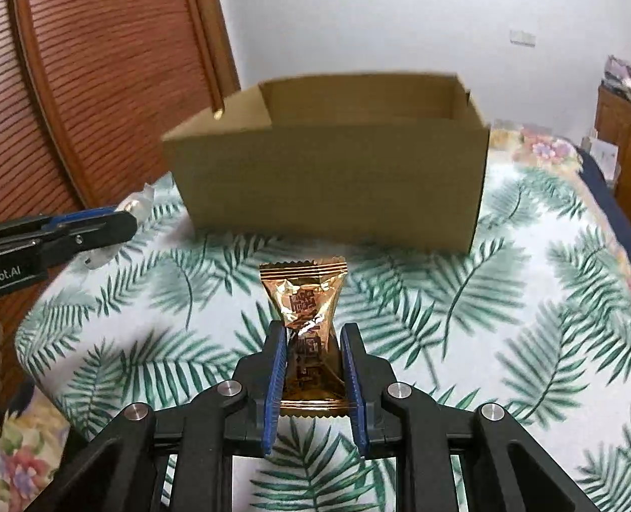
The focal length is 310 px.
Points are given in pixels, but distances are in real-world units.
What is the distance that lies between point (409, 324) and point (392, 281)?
0.05 m

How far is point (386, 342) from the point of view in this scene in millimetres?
212

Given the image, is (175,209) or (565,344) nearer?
(565,344)

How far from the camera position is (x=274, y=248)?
30.9cm

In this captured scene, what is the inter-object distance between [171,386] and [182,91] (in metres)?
1.09

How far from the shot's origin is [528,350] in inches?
7.04

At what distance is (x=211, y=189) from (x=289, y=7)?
77.80 inches

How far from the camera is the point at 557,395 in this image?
0.481 feet

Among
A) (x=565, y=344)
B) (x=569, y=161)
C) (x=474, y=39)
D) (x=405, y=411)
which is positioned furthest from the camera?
(x=474, y=39)

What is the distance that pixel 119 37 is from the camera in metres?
0.62

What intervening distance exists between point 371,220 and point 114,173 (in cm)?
83.5

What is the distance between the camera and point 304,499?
135 millimetres

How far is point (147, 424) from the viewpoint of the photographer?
0.06 m

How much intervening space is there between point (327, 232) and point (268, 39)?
6.834 ft

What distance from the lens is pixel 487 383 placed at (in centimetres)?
17.0

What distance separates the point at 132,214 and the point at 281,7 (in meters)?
2.12

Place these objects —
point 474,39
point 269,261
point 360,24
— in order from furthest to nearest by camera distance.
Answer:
point 360,24, point 474,39, point 269,261

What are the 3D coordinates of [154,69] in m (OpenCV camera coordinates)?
(-0.539, -0.624, 0.797)

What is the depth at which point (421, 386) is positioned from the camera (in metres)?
0.18

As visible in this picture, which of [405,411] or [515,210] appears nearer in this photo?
[405,411]

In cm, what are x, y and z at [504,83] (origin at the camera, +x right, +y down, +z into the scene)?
(118.6, -106.7, 144.5)

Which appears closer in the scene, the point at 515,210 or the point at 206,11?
the point at 515,210

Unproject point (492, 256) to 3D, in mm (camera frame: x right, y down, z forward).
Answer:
(164, 1, 254)
